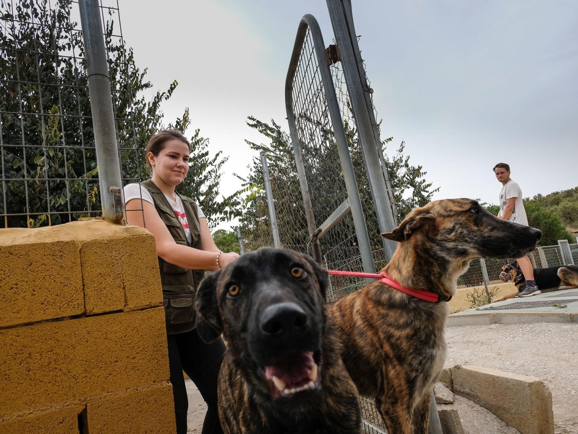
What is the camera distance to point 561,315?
5.09 m

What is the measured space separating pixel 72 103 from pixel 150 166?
30.6 inches

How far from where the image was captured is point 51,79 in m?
2.83

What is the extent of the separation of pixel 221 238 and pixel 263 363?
2521 centimetres

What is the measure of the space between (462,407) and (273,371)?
2.49 metres

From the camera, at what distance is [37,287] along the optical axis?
6.89 feet

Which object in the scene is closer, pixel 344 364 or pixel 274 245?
pixel 344 364

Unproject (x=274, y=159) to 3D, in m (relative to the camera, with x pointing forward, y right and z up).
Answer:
(5.96, -0.23, 0.91)

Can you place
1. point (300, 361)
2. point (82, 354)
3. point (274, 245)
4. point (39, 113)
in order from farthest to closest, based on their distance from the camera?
1. point (274, 245)
2. point (39, 113)
3. point (82, 354)
4. point (300, 361)

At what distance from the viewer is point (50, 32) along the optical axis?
2920 millimetres

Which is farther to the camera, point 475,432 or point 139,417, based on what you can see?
point 475,432

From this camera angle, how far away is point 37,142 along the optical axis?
2.88 m

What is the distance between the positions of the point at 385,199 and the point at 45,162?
2.48 metres

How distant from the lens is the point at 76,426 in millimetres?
2066

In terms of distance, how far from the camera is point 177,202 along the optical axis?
286 centimetres

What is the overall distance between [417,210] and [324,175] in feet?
5.26

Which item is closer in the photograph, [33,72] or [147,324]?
[147,324]

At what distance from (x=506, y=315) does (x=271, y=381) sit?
5.64 meters

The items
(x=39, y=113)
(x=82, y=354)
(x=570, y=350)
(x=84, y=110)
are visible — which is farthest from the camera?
(x=570, y=350)

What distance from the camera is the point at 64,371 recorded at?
2.08m

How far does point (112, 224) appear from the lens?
8.18 feet

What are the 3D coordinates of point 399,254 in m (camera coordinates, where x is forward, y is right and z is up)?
(2.55, 0.75, -0.25)

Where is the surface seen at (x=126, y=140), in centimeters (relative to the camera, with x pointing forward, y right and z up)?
(338, -144, 68)
